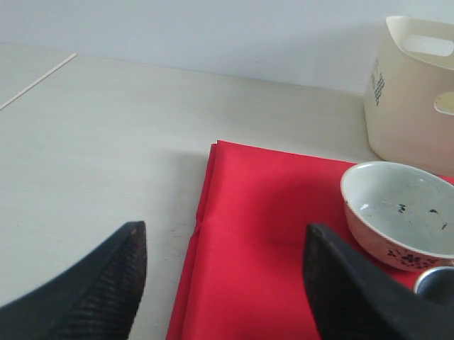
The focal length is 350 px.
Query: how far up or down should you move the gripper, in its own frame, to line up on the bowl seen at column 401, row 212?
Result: down: 11.9 cm
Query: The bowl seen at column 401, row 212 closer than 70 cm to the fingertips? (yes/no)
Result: yes
